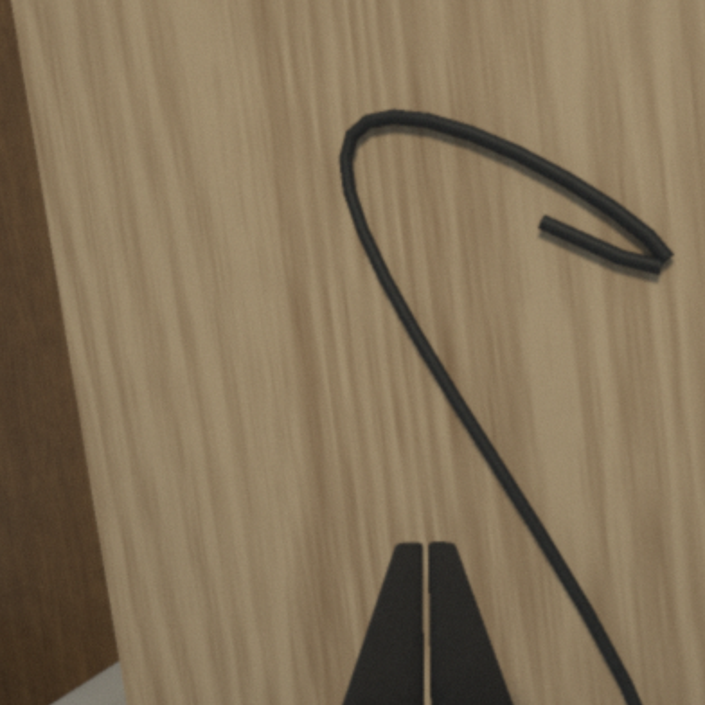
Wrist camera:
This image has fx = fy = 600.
fingers to the spot at pixel (153, 90) forward along the gripper's pointing direction	9.0 inches
alignment offset from the gripper axis to the spot at pixel (153, 90)	left by 5.1 inches; up by 4.3 inches
the spot at pixel (315, 624) offset from the gripper tips along pointing direction	5.6 inches
the spot at pixel (315, 624) side relative to gripper (left/right)	left
